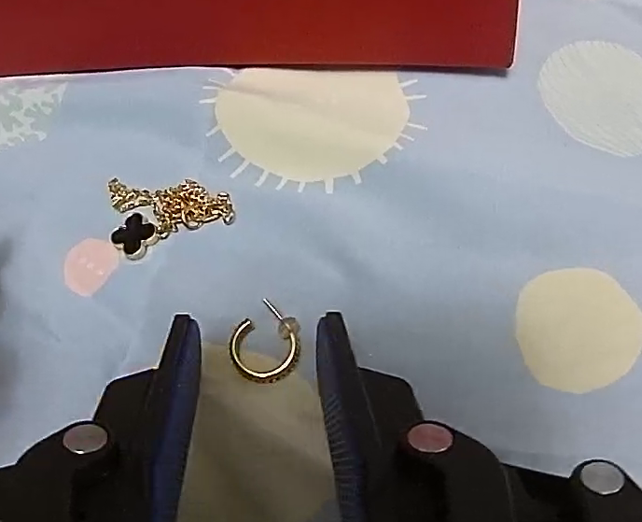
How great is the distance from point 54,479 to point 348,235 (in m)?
0.103

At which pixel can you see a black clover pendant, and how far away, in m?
(177, 214), 0.166 m

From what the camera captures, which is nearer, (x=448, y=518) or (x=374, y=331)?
(x=448, y=518)

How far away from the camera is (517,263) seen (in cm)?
14.4

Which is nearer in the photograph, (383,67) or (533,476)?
(533,476)

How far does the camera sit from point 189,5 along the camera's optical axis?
6.42 inches

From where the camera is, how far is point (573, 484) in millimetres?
74

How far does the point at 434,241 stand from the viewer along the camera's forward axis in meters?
0.150

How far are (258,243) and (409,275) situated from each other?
0.138ft

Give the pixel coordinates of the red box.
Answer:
(238, 13)

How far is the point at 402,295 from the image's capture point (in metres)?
0.145

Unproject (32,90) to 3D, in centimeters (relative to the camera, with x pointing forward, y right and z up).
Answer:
(19.6, -11.2, 6.4)

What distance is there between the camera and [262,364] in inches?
5.57

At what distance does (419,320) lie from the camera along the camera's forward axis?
0.141 metres

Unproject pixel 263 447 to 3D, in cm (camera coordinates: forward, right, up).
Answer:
(13.2, -1.3, -4.5)

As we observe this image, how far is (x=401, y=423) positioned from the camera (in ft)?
0.298

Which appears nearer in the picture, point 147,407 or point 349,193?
point 147,407

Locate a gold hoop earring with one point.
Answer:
[266, 351]

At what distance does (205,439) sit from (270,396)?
1.9 centimetres

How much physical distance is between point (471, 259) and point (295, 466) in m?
0.068
